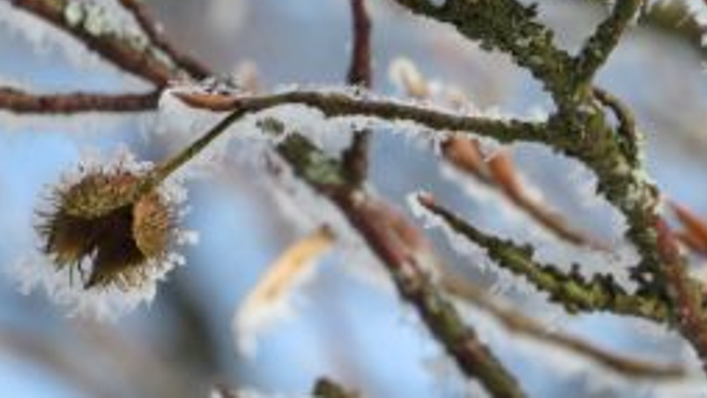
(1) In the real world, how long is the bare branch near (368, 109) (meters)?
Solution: 0.055 m end to end.
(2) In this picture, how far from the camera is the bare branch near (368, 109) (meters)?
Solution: It's roughly 0.394 m from the lens.
